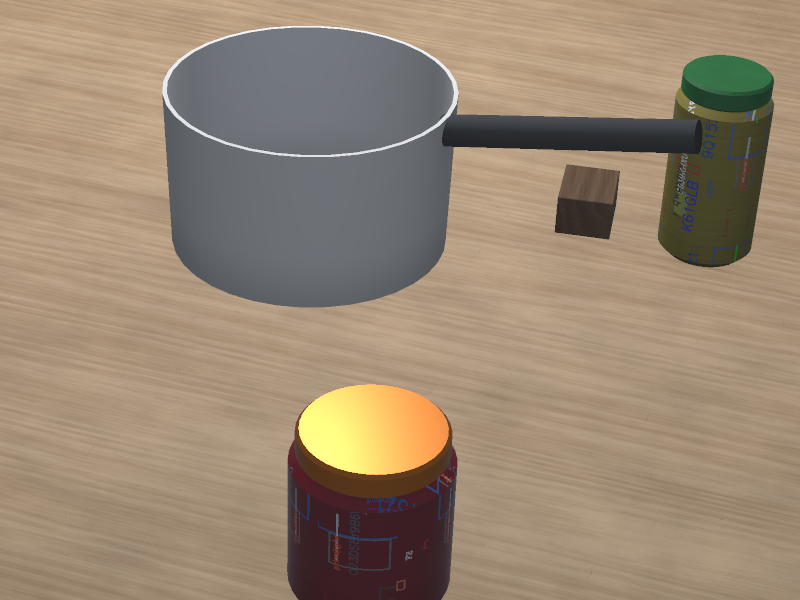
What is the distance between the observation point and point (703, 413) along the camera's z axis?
1138mm

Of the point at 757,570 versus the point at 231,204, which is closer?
the point at 757,570

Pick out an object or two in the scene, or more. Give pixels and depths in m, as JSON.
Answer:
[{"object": "block", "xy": [587, 201], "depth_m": 1.299}]

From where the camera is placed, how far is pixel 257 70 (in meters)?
1.331

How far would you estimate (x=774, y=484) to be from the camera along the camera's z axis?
108.1 centimetres

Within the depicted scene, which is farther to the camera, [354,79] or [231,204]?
[354,79]

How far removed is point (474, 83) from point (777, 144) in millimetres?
253

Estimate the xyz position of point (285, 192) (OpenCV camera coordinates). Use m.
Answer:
(-0.073, -0.069, 1.174)

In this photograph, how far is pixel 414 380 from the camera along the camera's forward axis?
1157 millimetres

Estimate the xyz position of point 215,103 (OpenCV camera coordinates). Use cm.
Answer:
(-13.3, -14.1, 132.0)

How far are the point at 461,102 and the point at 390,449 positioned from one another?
610 mm

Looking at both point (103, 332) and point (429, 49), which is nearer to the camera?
point (103, 332)

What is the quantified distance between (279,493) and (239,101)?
0.381 meters

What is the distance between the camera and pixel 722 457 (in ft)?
3.612

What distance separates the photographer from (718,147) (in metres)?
1.228

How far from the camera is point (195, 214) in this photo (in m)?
1.221

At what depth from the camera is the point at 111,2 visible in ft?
5.345

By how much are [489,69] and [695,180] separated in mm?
339
